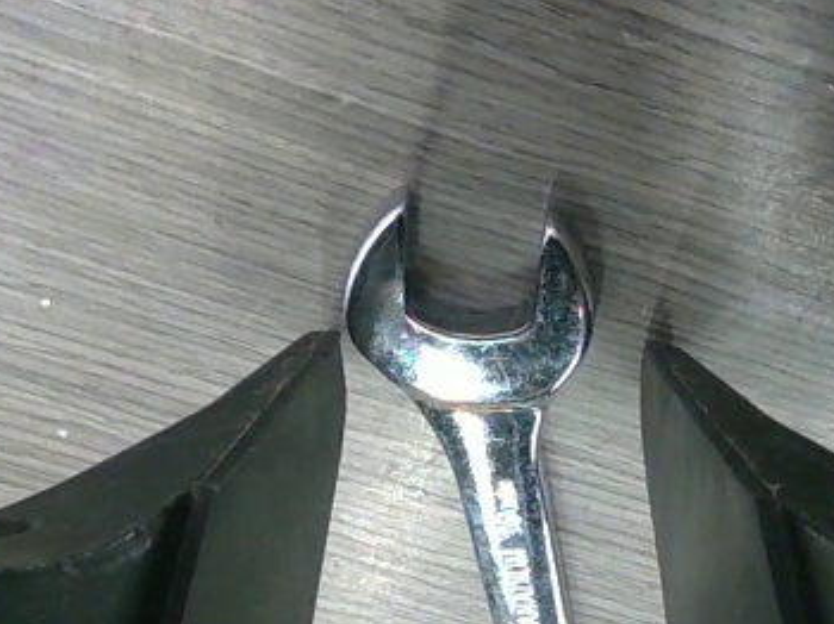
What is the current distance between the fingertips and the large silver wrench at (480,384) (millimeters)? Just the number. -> 4
